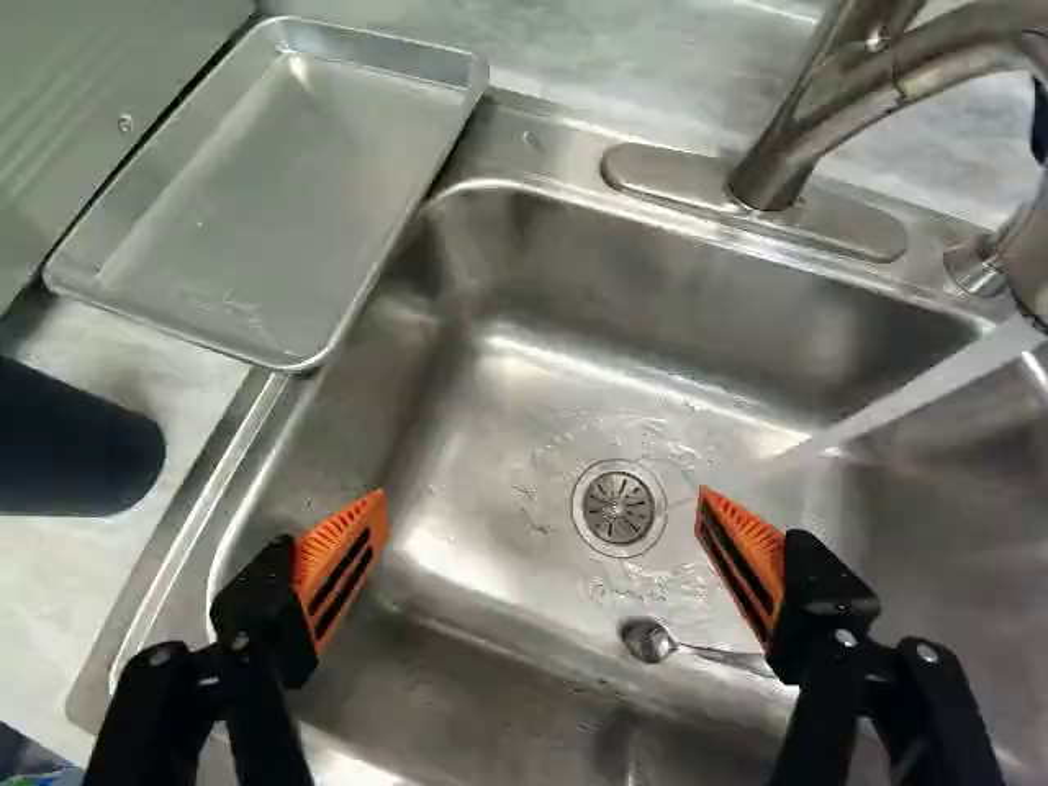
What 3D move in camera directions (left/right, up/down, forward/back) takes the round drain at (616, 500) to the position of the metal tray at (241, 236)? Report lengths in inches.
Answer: 13 inches to the left; 10 inches up; 6 inches back.
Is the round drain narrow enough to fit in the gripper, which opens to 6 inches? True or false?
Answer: True.
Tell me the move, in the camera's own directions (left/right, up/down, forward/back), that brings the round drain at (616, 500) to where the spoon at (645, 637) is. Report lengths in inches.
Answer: 1 inch to the right; 6 inches down; 2 inches back.
